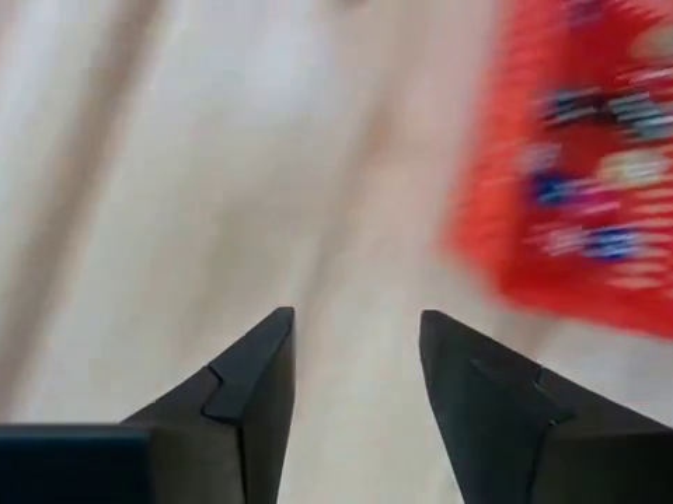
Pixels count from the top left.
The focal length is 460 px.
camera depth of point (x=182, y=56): 172mm
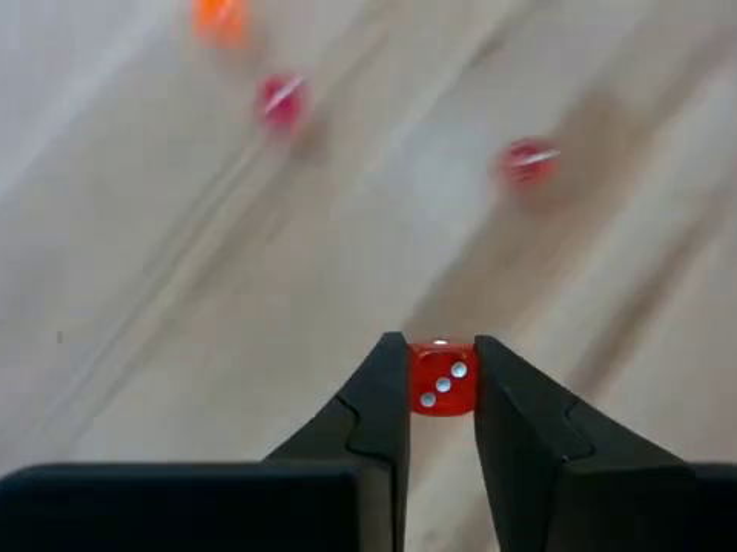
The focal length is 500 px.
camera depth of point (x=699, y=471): 35mm
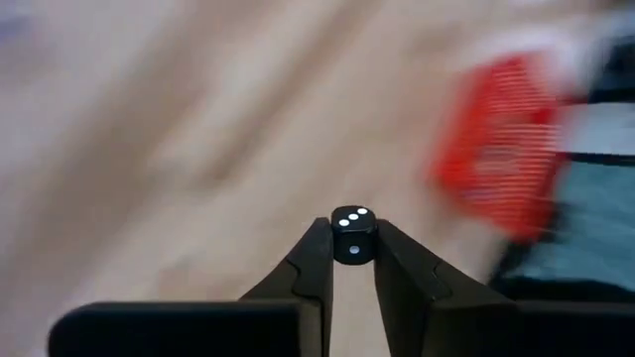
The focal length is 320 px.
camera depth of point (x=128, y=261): 181mm
